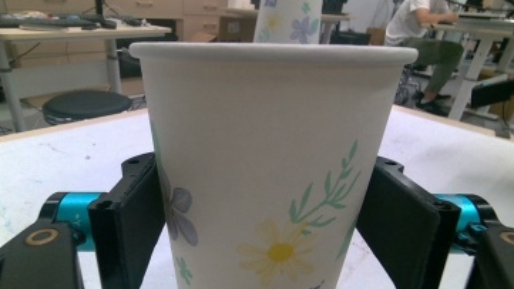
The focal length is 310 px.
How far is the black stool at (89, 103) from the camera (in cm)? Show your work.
True size: about 30.2 cm
Edges: (42, 112), (126, 97)
Size in the image = sqrt((126 - 42)^2 + (112 - 97)^2) = 85 px
Depth = focal length * true size / size in the image = 310 * 30.2 / 85 = 110.1 cm
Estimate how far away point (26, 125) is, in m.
1.588
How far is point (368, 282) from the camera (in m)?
0.208
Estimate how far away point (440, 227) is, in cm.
6.9
